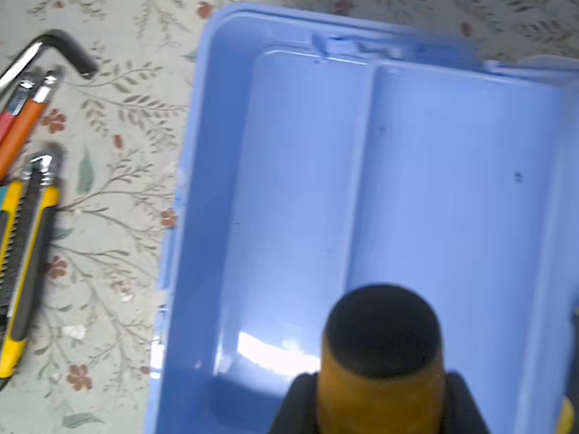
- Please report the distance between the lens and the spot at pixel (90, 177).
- 0.365 metres
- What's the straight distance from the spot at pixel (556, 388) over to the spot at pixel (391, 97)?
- 0.146 metres
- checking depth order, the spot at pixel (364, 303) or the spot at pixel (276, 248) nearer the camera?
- the spot at pixel (364, 303)
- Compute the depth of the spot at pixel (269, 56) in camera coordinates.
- 0.317 metres
